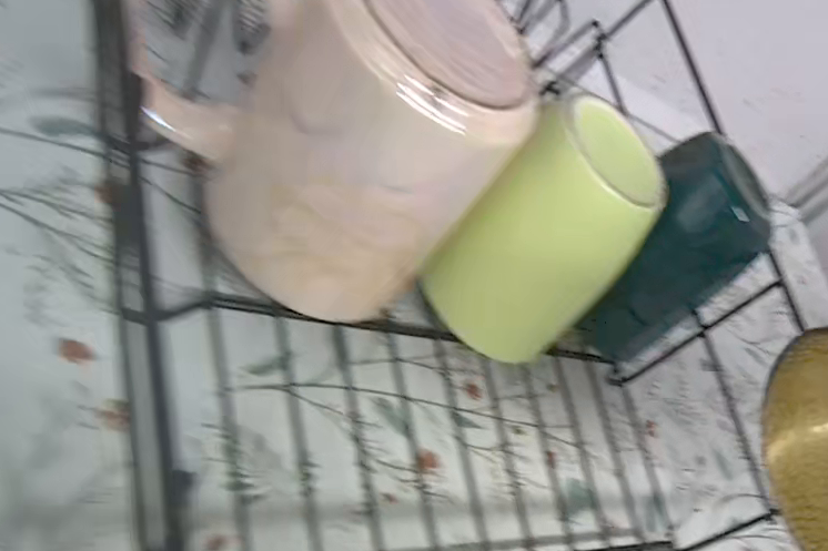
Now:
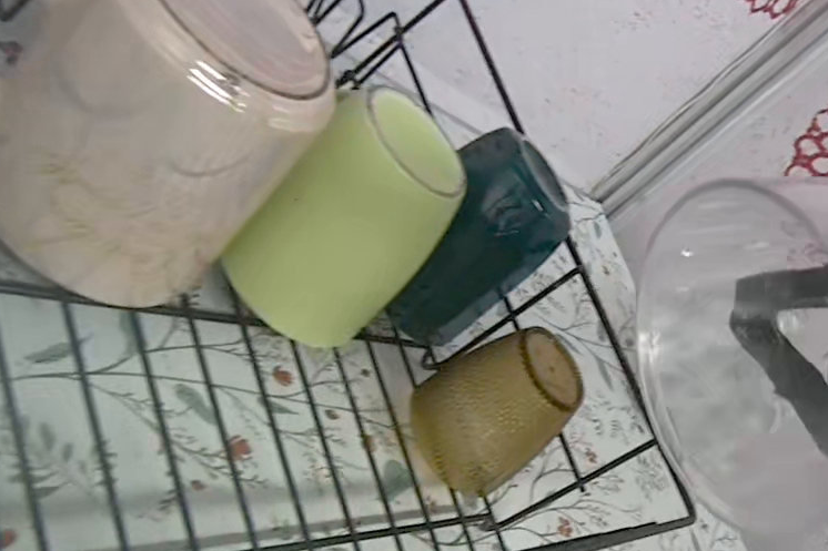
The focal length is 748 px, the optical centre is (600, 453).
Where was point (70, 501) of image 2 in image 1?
[274, 509]
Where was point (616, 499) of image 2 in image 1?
hidden
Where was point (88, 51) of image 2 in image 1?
[307, 73]
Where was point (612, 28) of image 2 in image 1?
[820, 21]
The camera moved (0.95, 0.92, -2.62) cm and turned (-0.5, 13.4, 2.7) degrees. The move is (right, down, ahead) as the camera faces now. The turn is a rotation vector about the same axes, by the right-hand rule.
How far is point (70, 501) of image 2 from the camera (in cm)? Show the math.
Match in image 1: (274, 509)
Lens distortion: small
With the camera's turn undone = (274, 509) rotated by (0.5, -13.4, -2.7) degrees = (41, 532)
Parallax in y = 532 - 501 = 31 px
Pixels from centre = 532 - 453 = 79 px
Depth = (focal length × move down - pixels from centre × move ahead) / parallax = (748 × 0.92 - 79 × (-2.62)) / 31 = (688.16 - (-206.98)) / 31 = 895.14 / 31 = 28.9 cm
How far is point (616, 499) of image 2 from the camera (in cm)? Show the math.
Match in image 1: hidden, so can't triangulate
Depth ≈ 61.0 cm
